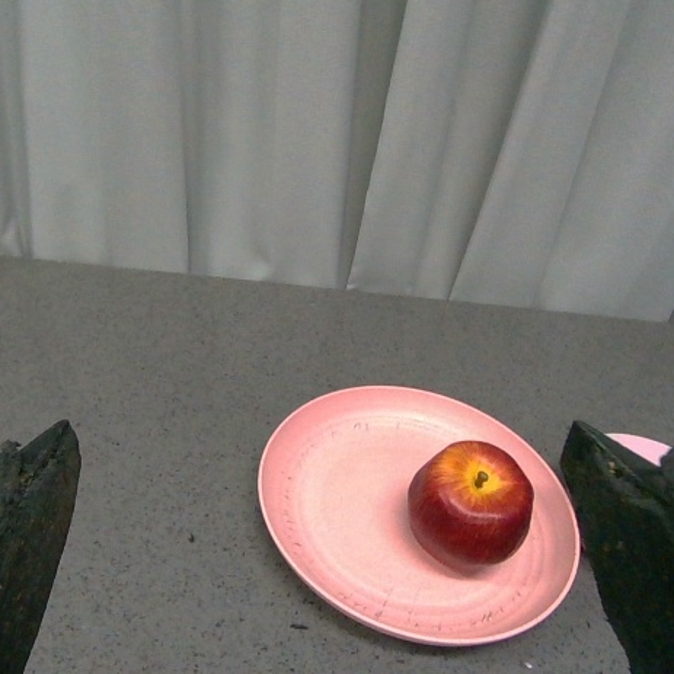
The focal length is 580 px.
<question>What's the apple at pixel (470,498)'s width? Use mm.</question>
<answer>82</answer>
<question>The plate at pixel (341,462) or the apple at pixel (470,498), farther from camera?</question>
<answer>plate</answer>
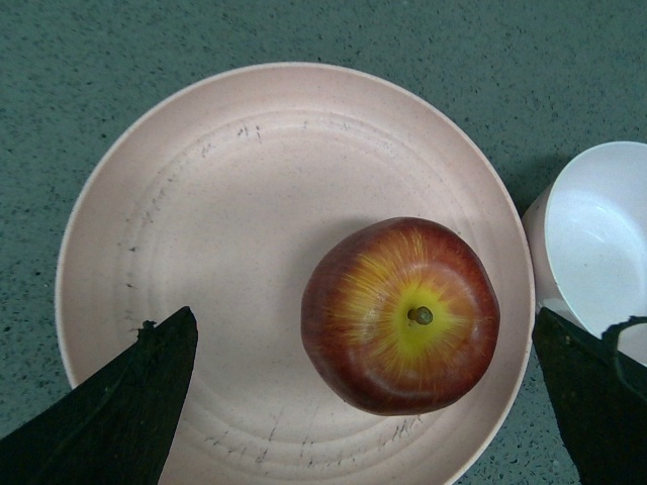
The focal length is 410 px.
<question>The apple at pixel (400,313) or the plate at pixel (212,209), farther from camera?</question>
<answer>plate</answer>
